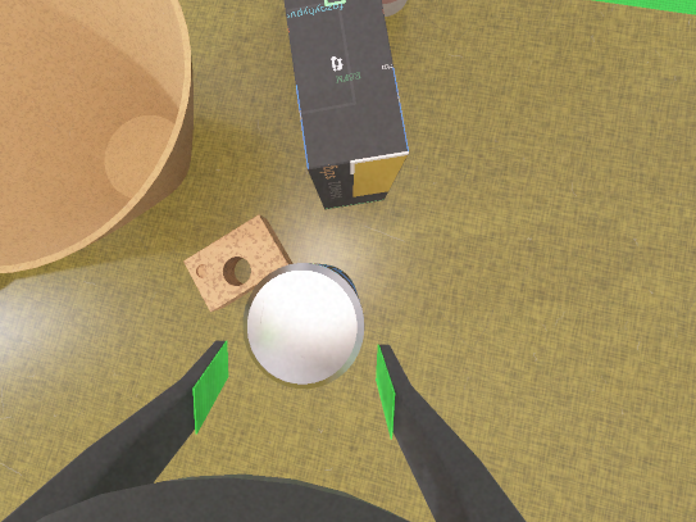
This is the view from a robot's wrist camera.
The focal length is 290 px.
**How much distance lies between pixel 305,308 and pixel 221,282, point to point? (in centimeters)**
13

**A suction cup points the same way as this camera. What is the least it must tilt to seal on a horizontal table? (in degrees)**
1

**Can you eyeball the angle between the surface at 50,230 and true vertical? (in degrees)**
30

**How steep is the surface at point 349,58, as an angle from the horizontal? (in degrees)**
0

